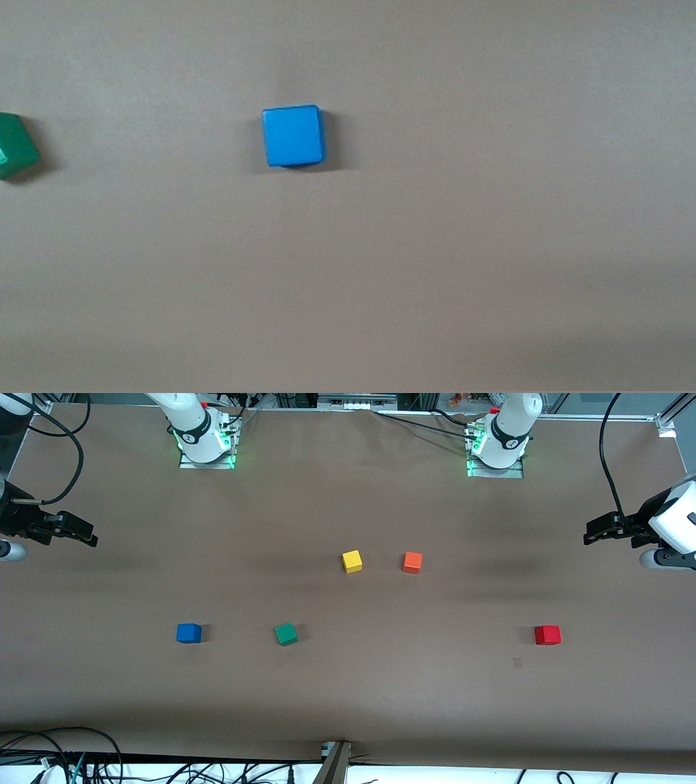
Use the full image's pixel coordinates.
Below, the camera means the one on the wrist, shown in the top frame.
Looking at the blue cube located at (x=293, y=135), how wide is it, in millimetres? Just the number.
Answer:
54
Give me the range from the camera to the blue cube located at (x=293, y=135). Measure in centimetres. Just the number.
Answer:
49.0
